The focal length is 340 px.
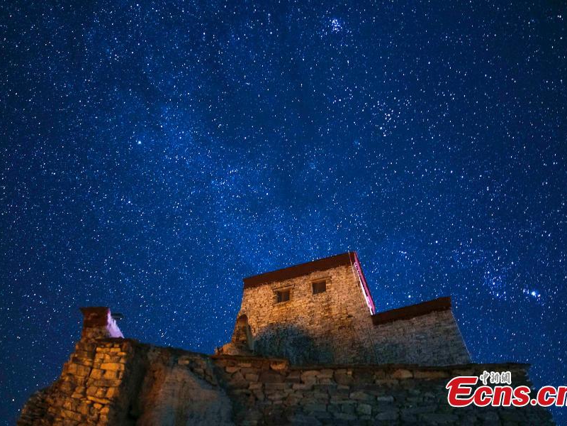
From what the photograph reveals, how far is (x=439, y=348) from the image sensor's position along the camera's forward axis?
48.2 ft

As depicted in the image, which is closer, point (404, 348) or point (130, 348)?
point (130, 348)

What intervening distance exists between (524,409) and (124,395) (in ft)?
26.9

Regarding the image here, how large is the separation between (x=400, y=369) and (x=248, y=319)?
1269 centimetres

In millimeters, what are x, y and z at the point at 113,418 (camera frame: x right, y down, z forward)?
(-3242, 3950, 6267)

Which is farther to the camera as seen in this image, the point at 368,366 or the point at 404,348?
the point at 404,348

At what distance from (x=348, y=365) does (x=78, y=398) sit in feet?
19.1

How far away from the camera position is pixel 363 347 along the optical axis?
1618cm

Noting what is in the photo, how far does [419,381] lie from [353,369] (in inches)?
57.6

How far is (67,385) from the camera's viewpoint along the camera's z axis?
6933 mm

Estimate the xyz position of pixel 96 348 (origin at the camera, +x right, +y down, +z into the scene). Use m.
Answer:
(-4.18, 3.06, 7.31)

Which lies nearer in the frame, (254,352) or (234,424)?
(234,424)

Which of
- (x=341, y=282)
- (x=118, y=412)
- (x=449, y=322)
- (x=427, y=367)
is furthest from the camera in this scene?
(x=341, y=282)

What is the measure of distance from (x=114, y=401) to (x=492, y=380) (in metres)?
8.03

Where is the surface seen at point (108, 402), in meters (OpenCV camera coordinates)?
(-3.39, 3.71, 6.36)

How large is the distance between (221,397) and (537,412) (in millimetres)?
6514

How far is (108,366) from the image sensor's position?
692 cm

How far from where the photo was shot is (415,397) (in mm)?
7340

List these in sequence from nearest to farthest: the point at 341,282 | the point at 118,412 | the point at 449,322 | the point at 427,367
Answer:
the point at 118,412
the point at 427,367
the point at 449,322
the point at 341,282

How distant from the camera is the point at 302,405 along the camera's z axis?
285 inches

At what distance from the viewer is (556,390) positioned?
25.4 feet

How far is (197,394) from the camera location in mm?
6955

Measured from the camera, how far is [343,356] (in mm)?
16220
